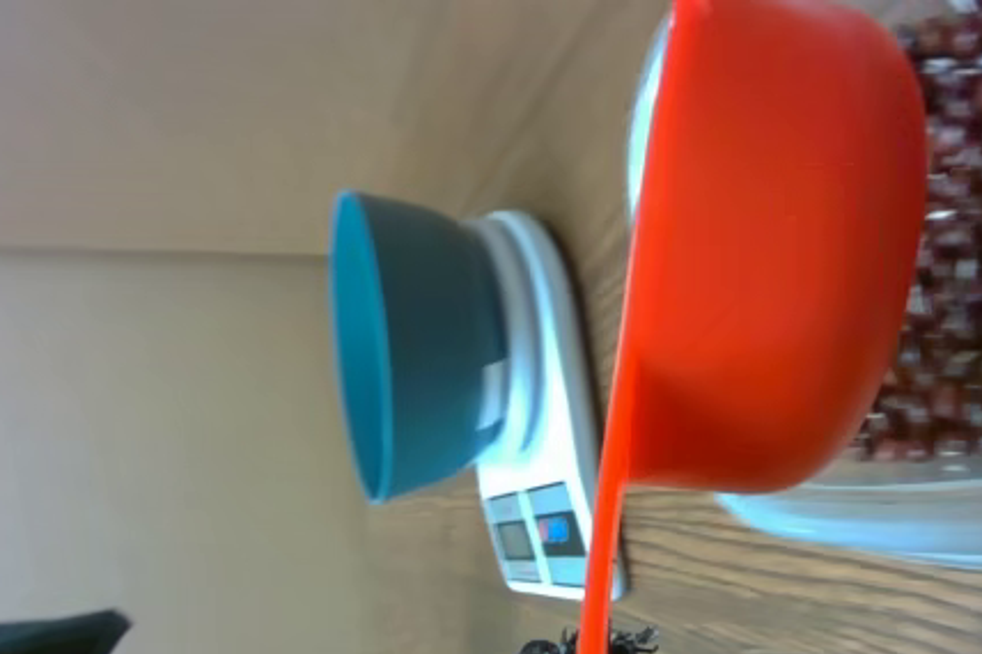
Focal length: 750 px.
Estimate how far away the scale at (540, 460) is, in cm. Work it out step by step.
True span ≈ 21.0 cm
Edge pixels: (528, 217), (542, 594)
Apparent span = sqrt((542 - 528)^2 + (594 - 217)^2) = 377 px
Depth = focal length * true span / apparent span = 750 * 21.0 / 377 = 41.8 cm
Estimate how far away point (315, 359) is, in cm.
112.5
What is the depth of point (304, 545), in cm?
109.4
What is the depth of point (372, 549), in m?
1.073
